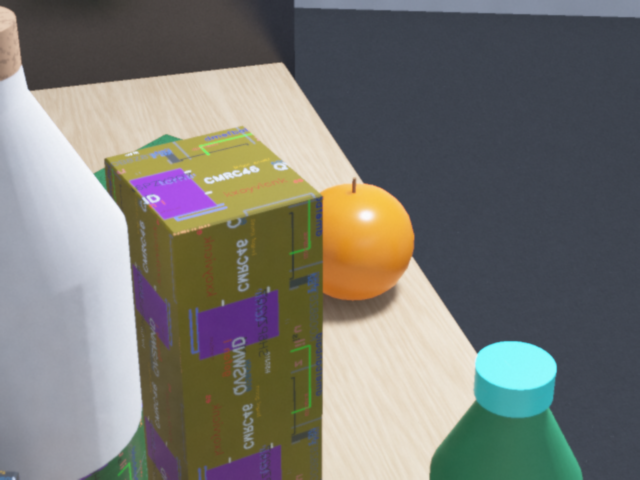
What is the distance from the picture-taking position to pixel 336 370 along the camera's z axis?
2.578 ft

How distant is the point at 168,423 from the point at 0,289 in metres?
0.189

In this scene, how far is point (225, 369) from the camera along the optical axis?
1.882 ft

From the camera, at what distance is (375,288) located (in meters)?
0.824

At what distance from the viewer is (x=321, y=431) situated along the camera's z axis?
24.39 inches

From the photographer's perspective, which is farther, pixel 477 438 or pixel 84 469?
pixel 477 438

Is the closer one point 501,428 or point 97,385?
point 97,385

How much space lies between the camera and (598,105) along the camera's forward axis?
331.8cm

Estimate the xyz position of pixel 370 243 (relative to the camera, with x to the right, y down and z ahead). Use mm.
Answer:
(30, 2, 808)

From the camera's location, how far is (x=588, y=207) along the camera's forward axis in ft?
9.439

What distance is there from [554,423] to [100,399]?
17.3 cm

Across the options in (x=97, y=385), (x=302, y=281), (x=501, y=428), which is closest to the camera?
(x=97, y=385)

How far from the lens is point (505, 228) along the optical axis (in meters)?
2.800

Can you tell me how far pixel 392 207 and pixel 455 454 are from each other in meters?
0.326

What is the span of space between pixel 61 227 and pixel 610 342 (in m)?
2.113

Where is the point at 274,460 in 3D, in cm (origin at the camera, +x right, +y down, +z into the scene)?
(-2.1, 10.1, 61.3)

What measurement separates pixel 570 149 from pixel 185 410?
2633mm

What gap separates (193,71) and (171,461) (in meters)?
0.600

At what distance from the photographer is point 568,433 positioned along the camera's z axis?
2222 millimetres

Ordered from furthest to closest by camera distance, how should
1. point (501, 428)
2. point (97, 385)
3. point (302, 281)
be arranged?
point (302, 281)
point (501, 428)
point (97, 385)

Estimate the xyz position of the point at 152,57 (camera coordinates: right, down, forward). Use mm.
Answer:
(-142, -154, 1138)

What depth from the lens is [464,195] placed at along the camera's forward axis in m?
2.922

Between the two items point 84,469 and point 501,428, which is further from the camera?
point 501,428
